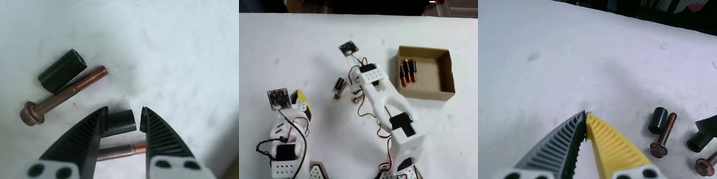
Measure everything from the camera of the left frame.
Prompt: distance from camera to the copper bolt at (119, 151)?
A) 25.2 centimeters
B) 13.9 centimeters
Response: B

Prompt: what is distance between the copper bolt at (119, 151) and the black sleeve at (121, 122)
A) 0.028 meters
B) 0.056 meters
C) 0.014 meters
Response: A

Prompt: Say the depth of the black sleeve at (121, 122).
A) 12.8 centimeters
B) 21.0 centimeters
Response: A

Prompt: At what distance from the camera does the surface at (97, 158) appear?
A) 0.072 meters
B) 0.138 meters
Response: B

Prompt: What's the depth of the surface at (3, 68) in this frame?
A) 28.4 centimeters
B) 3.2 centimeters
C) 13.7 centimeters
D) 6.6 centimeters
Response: C

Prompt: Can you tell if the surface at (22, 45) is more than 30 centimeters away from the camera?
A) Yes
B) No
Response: B

